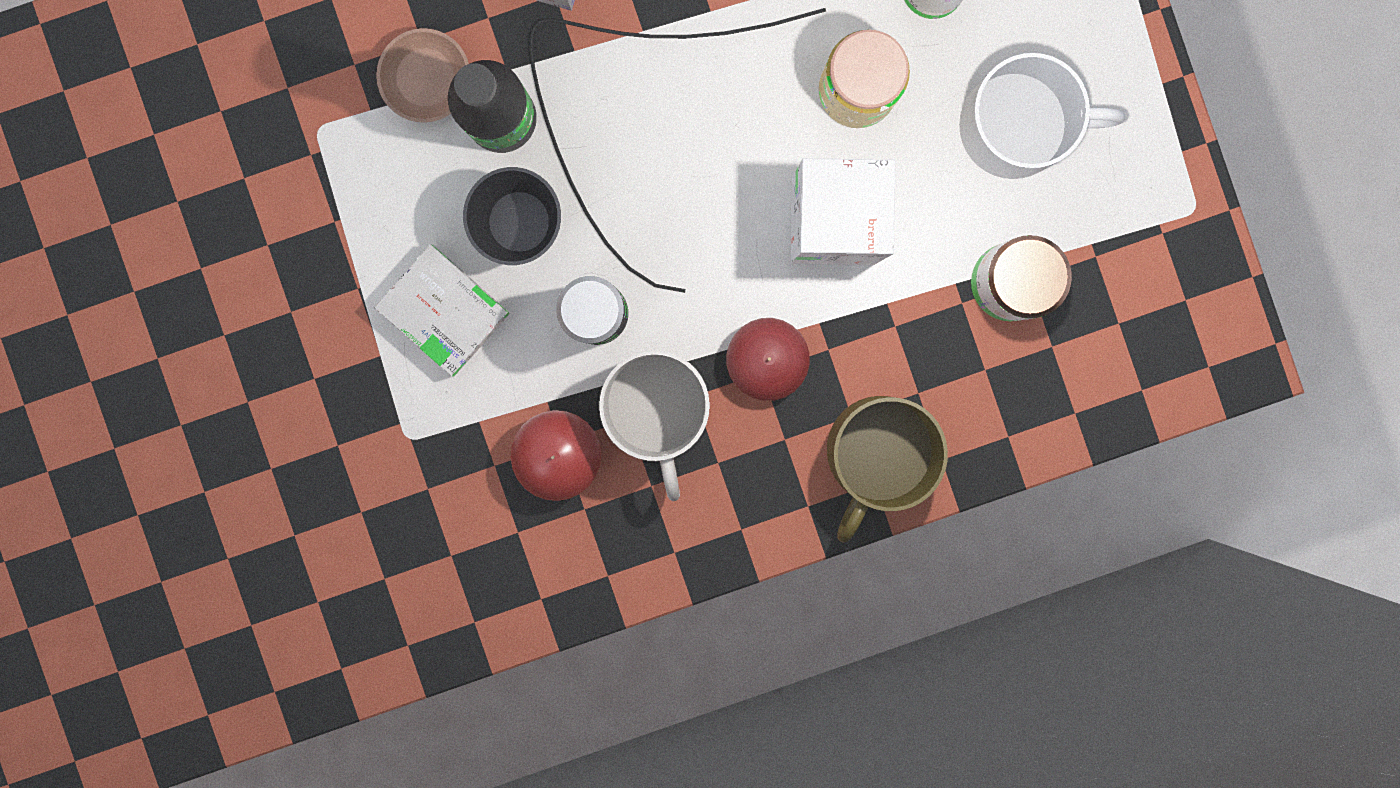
**Need the camera-distance difference: point (x=1243, y=509) minus the can at pixel (x=1021, y=278). In feet, please. A rough figure will do.**
3 feet

**How far does the camera sit from the mug at pixel (x=655, y=409) (feet)? A rough figure will do.**
6 feet

**Tell me the distance from the viewpoint to the bowl at pixel (x=419, y=74). In feet, please. A rough figure will do.**
6 feet

**Depth comparison between point (x=935, y=526) and point (x=605, y=292): which is farther?**
point (x=935, y=526)

**If you stretched a string from the can at pixel (x=1021, y=278) straight to point (x=1249, y=530), how long would it be (feet)? A rough figure will do.**
3 feet

**From where this photo was taken, how far away is point (x=179, y=337) (feet)? A rough figure will do.**
6 feet

